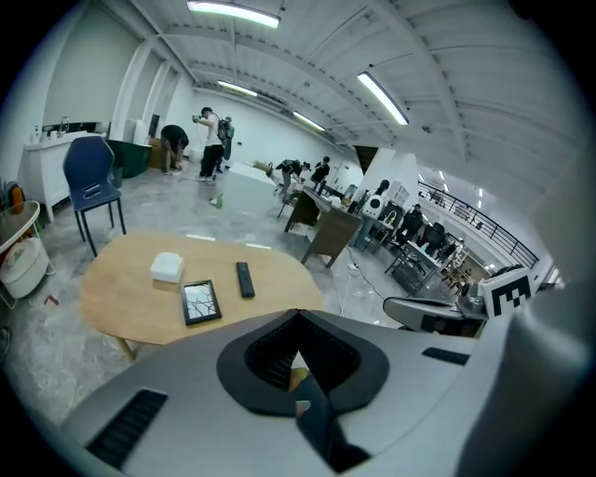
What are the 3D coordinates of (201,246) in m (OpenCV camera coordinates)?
(-0.448, 0.030, 0.594)

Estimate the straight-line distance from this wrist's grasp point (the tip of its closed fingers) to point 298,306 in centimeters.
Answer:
49.8

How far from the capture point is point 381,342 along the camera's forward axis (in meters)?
0.056

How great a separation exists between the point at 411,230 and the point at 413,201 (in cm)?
112.7

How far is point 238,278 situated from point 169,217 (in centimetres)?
152.9

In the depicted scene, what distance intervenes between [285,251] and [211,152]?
257.3cm

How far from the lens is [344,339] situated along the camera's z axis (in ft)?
0.210

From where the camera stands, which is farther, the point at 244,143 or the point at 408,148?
the point at 244,143

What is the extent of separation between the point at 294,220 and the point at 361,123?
326.9cm

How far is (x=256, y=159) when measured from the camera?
15.315 ft

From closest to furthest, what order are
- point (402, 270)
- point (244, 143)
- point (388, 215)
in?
point (402, 270)
point (388, 215)
point (244, 143)

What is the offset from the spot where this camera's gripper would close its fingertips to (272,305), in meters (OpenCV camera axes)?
(-0.100, 0.199, 0.402)

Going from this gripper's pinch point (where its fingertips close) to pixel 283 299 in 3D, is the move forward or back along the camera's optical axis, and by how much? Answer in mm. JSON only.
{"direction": "forward", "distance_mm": 447}

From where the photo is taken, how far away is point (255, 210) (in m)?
2.208

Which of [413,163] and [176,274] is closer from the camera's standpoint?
[176,274]

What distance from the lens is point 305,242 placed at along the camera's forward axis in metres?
2.186

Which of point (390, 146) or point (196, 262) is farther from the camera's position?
point (390, 146)

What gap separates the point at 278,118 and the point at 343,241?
5.038m

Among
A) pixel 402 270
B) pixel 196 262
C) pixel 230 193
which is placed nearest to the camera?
pixel 196 262

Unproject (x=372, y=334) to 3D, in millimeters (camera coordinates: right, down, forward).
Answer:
(42, 53, 64)

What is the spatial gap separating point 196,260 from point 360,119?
4.407m

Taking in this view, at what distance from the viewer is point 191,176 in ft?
8.580

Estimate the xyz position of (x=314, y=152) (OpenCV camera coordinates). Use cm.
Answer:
(69.8, -341.1, 492.0)

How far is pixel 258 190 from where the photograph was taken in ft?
6.711

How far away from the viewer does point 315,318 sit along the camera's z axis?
0.301 feet

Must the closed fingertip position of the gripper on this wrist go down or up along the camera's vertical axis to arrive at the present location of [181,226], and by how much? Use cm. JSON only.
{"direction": "up", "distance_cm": 19.9}

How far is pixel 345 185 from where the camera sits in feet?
16.279
